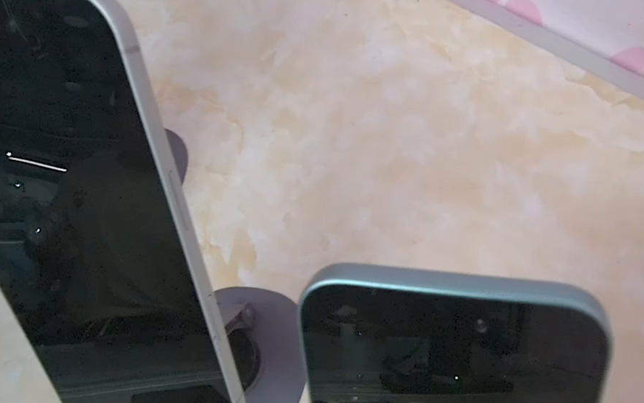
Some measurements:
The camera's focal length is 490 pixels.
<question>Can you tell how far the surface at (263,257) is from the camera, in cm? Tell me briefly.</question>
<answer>29.2 centimeters from the camera.</answer>
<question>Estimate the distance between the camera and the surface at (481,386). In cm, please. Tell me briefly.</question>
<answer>Close to 10.5 centimeters.</answer>
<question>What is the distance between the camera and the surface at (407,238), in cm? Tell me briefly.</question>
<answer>Roughly 27.1 centimeters.</answer>
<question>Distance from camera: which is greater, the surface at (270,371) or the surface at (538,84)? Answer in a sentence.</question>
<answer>That's the surface at (538,84).</answer>
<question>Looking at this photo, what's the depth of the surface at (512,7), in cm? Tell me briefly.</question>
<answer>Somewhere near 36.8 centimeters.</answer>
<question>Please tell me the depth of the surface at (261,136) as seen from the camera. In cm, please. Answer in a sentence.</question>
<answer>That's 34.1 centimeters.</answer>
